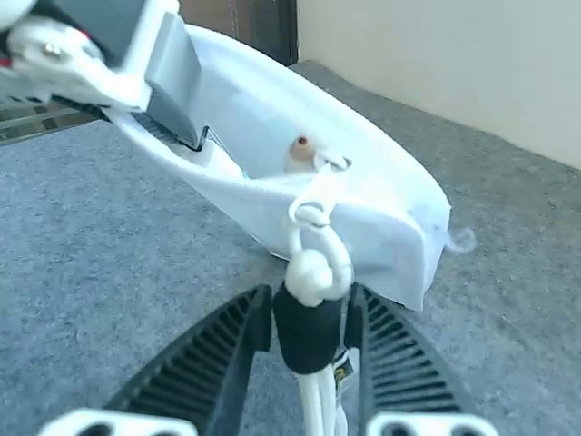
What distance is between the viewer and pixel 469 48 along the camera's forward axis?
458 millimetres

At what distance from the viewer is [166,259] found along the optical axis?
326mm

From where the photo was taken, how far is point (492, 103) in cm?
46.1

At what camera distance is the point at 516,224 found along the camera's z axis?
34.4 cm

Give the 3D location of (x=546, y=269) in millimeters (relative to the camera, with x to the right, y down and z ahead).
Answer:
(180, 37, 302)

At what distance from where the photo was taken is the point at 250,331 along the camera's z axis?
0.359ft

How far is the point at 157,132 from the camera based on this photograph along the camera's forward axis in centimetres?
14.8

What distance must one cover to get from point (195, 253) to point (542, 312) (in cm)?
25.4

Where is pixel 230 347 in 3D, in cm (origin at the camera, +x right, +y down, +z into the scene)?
(-1.7, 3.1, 9.9)

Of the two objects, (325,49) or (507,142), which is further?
(325,49)

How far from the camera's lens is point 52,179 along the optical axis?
43.3 cm

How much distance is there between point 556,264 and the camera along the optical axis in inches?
12.00

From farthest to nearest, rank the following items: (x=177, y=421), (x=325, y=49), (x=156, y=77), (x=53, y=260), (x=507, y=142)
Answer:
1. (x=325, y=49)
2. (x=507, y=142)
3. (x=53, y=260)
4. (x=156, y=77)
5. (x=177, y=421)

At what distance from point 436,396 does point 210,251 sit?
27.2 centimetres

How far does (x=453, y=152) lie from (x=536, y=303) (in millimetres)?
210

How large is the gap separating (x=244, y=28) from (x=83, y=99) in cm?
60.7

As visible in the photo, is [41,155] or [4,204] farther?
[41,155]
